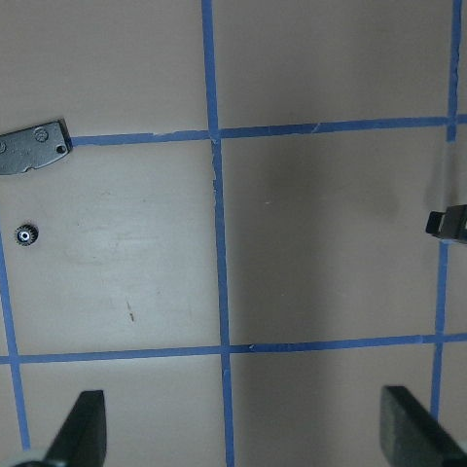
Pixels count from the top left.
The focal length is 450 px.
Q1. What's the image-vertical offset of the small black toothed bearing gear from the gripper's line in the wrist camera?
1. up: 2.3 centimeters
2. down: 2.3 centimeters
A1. 1

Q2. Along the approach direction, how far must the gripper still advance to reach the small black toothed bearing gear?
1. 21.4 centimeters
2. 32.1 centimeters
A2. 2

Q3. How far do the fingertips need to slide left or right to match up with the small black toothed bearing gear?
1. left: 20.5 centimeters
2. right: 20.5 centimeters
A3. 1

